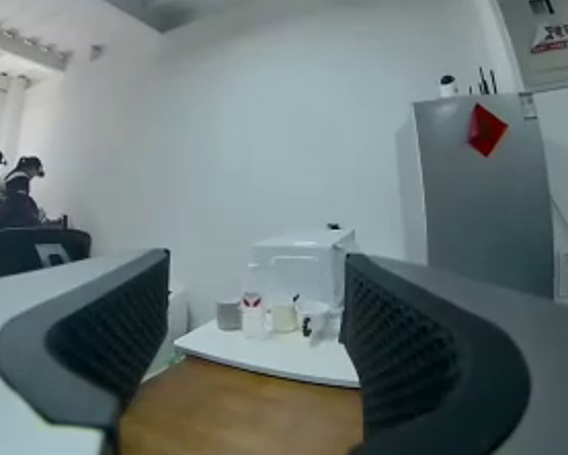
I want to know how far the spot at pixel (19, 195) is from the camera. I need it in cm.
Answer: 137.9
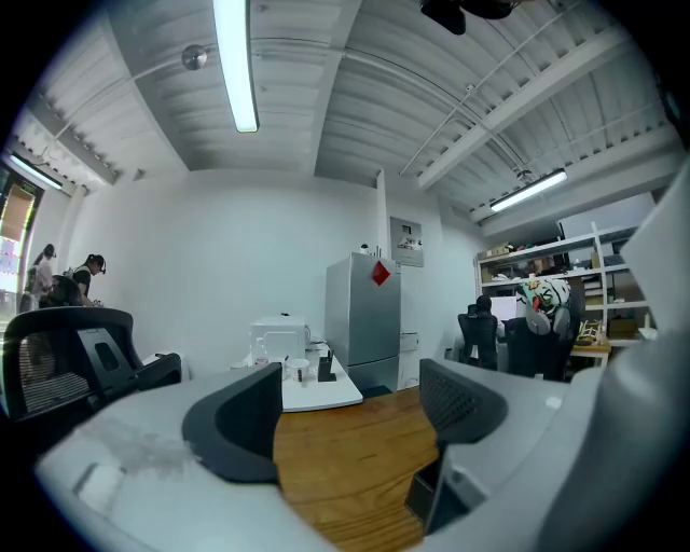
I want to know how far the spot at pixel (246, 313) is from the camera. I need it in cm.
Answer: 142.6
